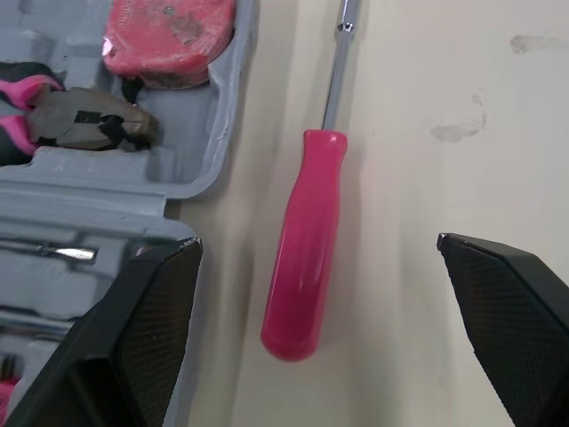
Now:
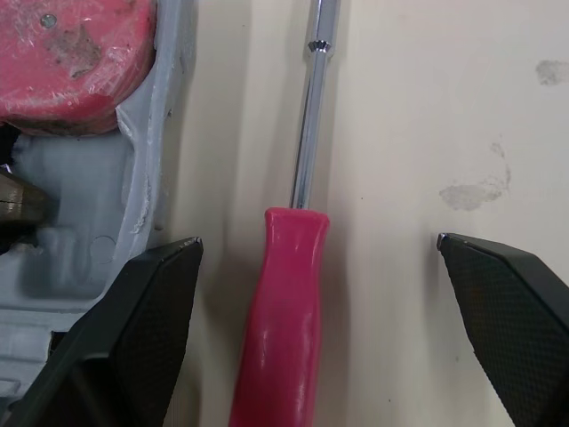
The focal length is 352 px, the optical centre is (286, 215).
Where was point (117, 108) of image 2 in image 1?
[209, 65]
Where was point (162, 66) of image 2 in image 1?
[239, 37]
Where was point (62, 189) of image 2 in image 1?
[168, 121]
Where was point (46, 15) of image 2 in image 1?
[167, 8]
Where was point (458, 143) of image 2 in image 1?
[446, 95]
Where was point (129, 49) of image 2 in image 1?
[219, 26]
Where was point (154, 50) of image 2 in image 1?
[233, 29]
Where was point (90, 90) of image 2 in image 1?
[194, 51]
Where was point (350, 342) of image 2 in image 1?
[361, 230]
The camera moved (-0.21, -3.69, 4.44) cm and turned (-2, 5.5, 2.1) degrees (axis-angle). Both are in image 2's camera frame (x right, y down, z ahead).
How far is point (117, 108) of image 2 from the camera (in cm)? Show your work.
In image 1: (209, 65)
Lens distortion: small
Corrected for the turn = (209, 65) rotated by (2, -5.5, -2.1) degrees = (165, 50)
Disparity in y = 50 - 108 = -58 px
Pixels from centre = 50 - 215 = -165 px
Depth = (focal length * move down - pixels from centre * move ahead) / disparity = (352 * (-3.69) - (-165) * 4.44) / (-58) = (-1298.88 - (-732.6)) / (-58) = -566.28 / (-58) = 9.8 cm
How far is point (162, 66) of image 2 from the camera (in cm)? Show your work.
In image 1: (239, 37)
Lens distortion: small
Corrected for the turn = (239, 37) rotated by (2, -5.5, -2.1) degrees = (196, 20)
Disparity in y = 20 - 66 = -46 px
Pixels from centre = 20 - 215 = -195 px
Depth = (focal length * move down - pixels from centre * move ahead) / disparity = (352 * (-3.69) - (-195) * 4.44) / (-46) = (-1298.88 - (-865.8)) / (-46) = -433.08 / (-46) = 9.4 cm
